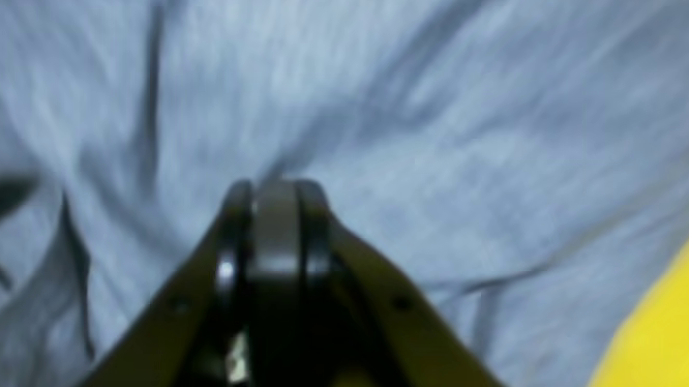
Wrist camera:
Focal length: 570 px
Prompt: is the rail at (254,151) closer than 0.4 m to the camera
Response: This image doesn't seem to have a rail in it.

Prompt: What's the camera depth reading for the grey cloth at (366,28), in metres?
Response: 0.185 m

